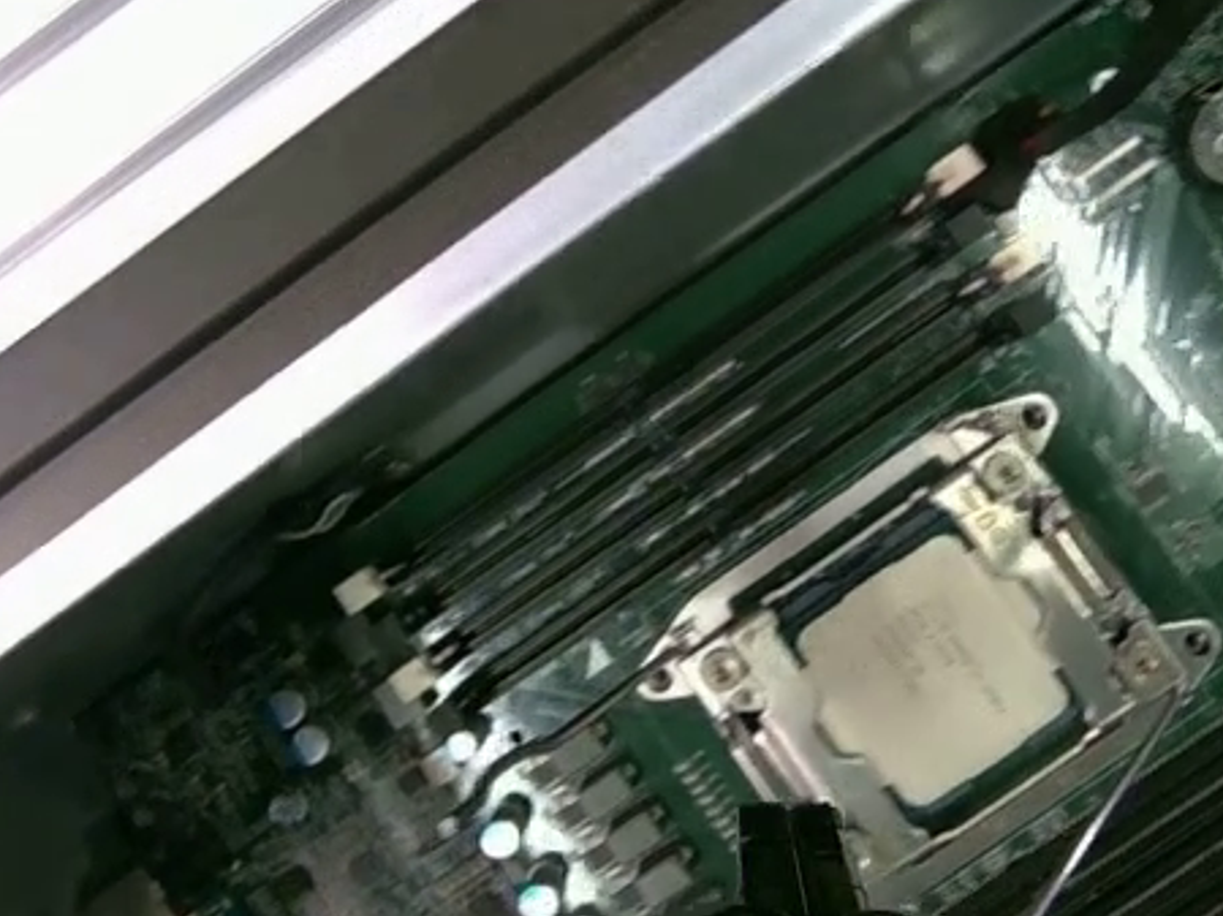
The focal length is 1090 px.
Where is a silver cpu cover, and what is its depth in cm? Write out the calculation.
Pixel: (930, 661)
Edge pixels: (757, 785), (1091, 546)
Span in the image = sqrt((1091 - 757)^2 + (785 - 546)^2) = 411 px
Actual span: about 8.2 cm
Depth = focal length * actual span / span in the image = 1090 * 8.2 / 411 = 21.7 cm
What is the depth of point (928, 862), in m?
0.216
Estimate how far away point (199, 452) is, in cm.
8.1
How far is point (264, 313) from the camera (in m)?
0.080
